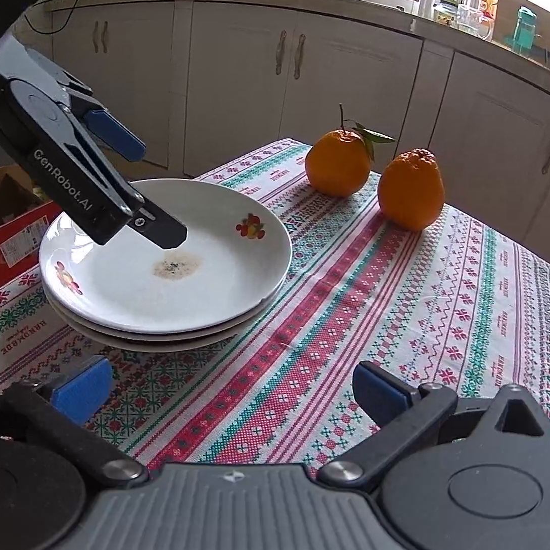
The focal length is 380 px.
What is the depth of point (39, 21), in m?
1.29
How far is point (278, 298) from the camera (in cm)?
30.1
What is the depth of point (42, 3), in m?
1.24
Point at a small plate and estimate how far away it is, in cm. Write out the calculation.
Pixel: (127, 285)
Edges: (39, 261), (291, 251)
Size in the image = sqrt((291 - 39)**2 + (261 - 251)**2) = 252 px
Physical size ~ 17.8 cm
Depth = focal length * physical size / size in the image = 380 * 17.8 / 252 = 26.8 cm
